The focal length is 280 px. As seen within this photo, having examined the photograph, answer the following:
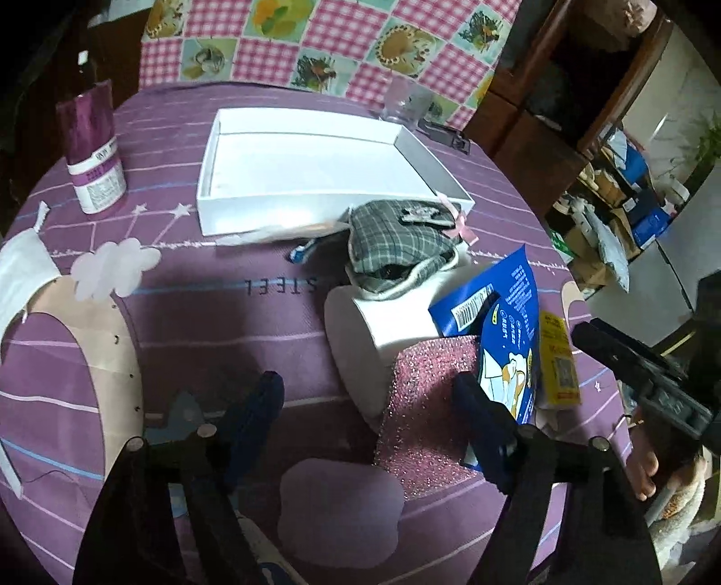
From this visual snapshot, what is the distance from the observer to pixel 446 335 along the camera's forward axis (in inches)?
5.14

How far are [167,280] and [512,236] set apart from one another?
1.328 feet

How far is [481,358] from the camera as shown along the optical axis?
11.8cm

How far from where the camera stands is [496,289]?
0.145 m

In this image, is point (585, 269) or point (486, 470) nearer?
point (486, 470)

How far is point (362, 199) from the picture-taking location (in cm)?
22.0

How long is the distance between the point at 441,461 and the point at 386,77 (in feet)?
2.032

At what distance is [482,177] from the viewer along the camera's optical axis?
43.4cm

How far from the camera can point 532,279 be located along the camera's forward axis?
172 millimetres

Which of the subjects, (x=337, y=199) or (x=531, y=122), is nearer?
(x=337, y=199)

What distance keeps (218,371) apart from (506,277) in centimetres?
18.2

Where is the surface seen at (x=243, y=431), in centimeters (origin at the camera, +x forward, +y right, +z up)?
(7.0, -3.7, -3.9)

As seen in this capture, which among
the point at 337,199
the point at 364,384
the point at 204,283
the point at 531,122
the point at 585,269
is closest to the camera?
the point at 364,384

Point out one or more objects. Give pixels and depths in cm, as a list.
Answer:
- white roll (374, 323): 12.4 cm
- pink sponge (428, 414): 11.1 cm

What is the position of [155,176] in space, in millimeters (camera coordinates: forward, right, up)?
(207, -226, 134)

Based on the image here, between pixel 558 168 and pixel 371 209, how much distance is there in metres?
0.869

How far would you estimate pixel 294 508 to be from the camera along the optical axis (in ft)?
0.332

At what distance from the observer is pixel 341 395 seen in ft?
0.531
